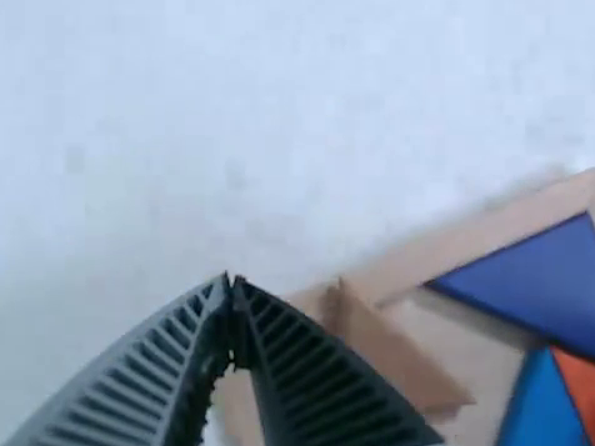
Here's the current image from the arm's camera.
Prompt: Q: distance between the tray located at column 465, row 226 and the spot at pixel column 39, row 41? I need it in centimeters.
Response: 13.0 centimetres

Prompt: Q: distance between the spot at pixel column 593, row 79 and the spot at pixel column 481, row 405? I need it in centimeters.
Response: 9.9 centimetres

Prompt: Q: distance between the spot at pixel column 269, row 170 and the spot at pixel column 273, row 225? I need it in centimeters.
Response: 1.6 centimetres

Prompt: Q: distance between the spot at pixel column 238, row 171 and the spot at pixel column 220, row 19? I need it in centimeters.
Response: 4.6 centimetres

